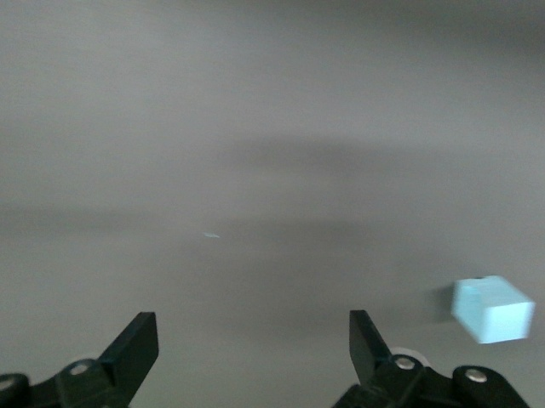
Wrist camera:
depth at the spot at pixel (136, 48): 32.3 cm
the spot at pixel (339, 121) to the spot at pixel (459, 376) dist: 30.7 cm
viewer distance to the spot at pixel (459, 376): 9.8 cm
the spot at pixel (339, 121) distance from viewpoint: 36.6 cm
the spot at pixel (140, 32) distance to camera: 31.9 cm
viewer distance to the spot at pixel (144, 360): 13.6 cm
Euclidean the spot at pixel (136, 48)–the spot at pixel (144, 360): 30.1 cm
